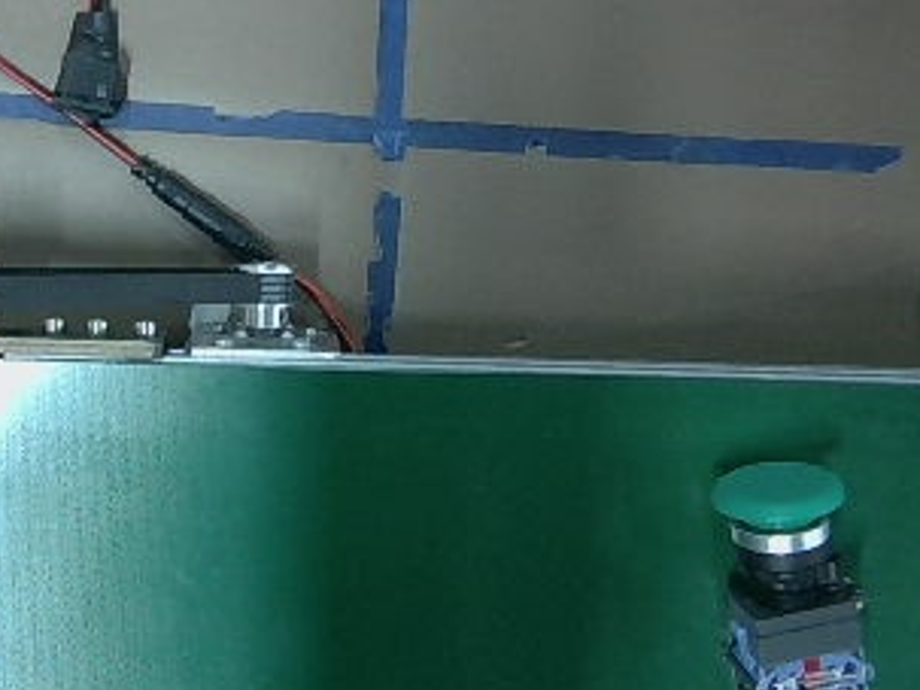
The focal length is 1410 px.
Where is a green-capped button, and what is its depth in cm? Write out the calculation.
Pixel: (772, 493)
Endpoints: (712, 496), (845, 496)
Apparent size = 845 − 712 = 133 px
Real size ≈ 4.0 cm
Distance = focal length × real size / apparent size = 1410 × 4.0 / 133 = 42.4 cm
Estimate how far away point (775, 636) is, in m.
0.427
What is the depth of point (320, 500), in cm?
44.0
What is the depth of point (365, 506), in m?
0.441
